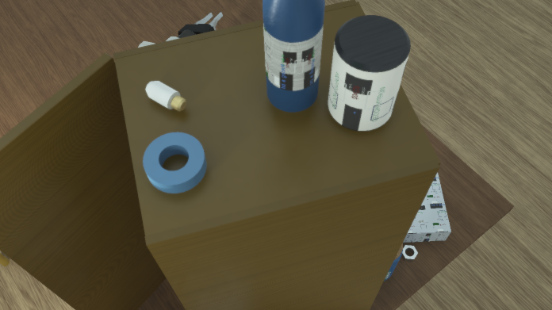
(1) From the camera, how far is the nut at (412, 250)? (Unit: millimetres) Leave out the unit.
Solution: 1216
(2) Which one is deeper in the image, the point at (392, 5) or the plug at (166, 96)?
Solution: point at (392, 5)
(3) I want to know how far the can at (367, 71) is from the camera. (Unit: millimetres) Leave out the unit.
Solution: 515
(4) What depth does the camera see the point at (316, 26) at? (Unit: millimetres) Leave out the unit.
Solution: 517
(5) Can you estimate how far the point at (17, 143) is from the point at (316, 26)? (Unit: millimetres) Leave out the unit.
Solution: 367
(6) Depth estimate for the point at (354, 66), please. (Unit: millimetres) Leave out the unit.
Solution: 517
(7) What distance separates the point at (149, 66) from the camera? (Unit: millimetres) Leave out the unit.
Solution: 661
